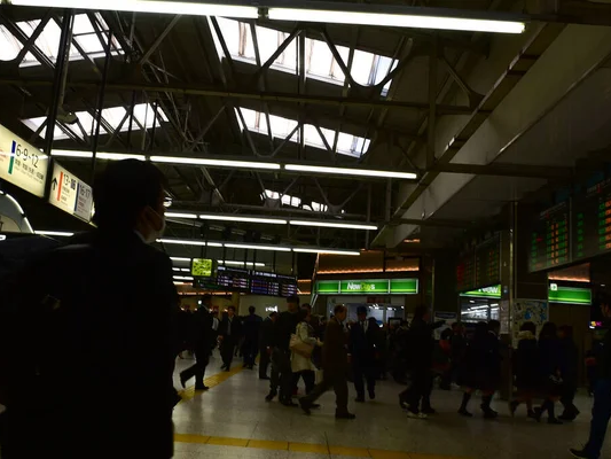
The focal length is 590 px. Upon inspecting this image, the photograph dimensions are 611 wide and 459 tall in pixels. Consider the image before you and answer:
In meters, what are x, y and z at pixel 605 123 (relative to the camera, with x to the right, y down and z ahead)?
(3.28, -1.16, 6.50)

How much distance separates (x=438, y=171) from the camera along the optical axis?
7.70m

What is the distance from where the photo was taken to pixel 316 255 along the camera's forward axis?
83.5 feet

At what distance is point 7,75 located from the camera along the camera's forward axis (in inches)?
369

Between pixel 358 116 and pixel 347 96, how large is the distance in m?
2.83

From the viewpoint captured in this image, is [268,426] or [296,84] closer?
[268,426]

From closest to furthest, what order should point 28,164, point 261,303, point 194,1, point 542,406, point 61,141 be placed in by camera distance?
1. point 194,1
2. point 28,164
3. point 542,406
4. point 61,141
5. point 261,303

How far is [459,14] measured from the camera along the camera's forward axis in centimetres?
458

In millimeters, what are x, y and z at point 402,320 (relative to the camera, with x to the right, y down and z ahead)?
(2319, 2170, 14098)

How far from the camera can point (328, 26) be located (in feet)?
28.9

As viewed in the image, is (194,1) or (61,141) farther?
(61,141)

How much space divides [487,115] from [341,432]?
4.26 m

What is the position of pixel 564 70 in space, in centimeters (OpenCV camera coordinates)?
(245, -150, 563)

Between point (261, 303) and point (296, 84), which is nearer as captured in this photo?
point (296, 84)

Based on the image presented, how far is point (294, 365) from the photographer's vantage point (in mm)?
8842

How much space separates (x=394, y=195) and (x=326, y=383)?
34.1 feet

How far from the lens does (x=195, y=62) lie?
34.9ft

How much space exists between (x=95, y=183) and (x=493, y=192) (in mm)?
8910

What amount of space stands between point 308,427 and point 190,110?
800 cm

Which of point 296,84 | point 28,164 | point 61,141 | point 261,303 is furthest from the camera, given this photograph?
point 261,303

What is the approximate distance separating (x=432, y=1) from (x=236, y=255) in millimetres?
22457

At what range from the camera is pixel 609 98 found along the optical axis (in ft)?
19.1

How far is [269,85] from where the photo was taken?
1120 centimetres
